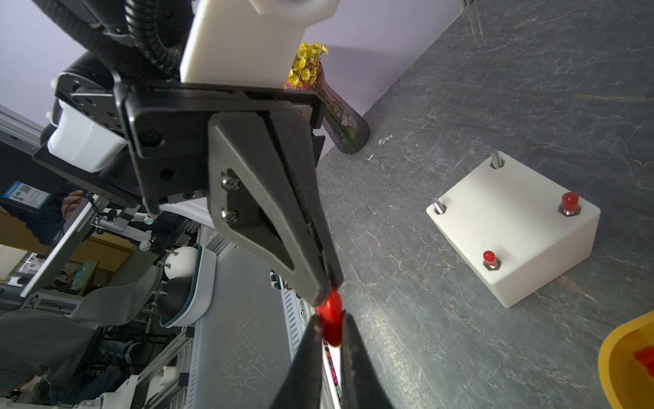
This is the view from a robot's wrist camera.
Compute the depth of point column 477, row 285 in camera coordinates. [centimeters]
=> Approx. 31.8 cm.
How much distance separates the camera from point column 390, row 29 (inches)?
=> Approx. 24.8 in.
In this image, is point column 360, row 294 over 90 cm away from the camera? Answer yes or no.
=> No.
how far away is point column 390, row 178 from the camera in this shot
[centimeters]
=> Approx. 50.8 cm.
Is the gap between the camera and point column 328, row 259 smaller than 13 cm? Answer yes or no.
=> Yes.
